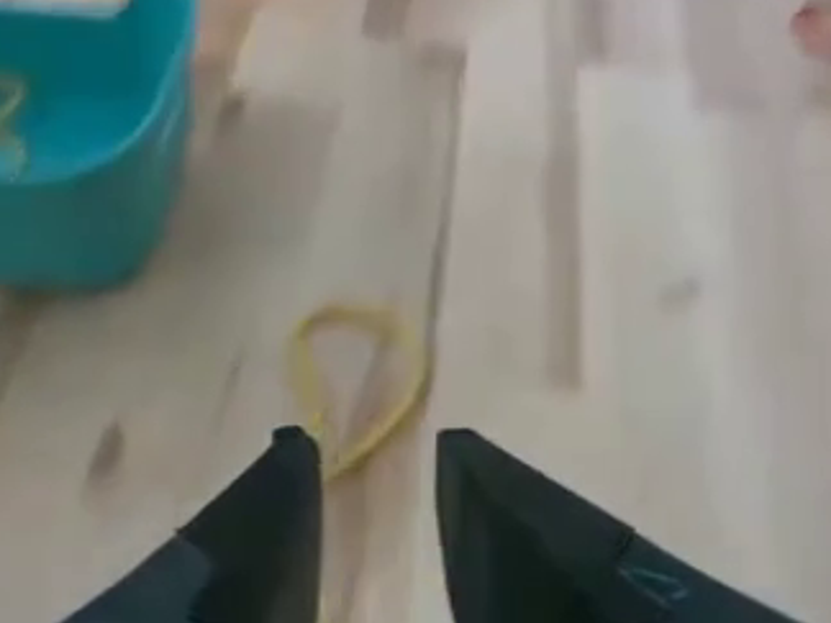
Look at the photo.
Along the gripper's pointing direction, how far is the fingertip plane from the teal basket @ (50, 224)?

It's 4.7 inches.

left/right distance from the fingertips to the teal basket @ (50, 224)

From here, 3.1 inches to the left.

